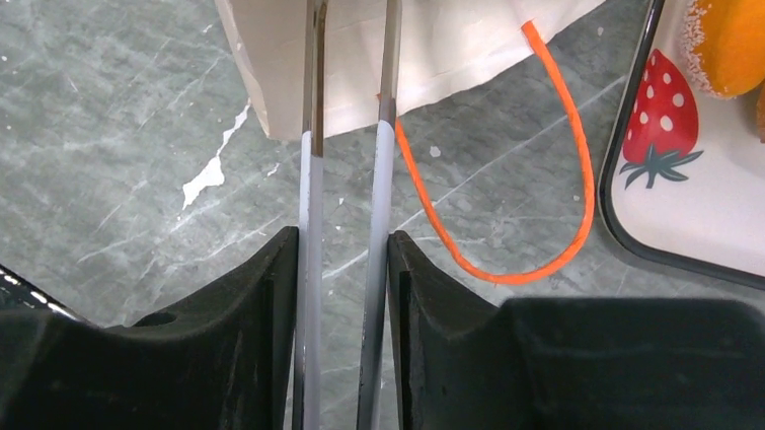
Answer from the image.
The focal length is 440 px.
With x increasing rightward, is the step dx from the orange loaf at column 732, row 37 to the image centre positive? no
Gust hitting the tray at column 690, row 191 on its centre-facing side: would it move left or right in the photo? right
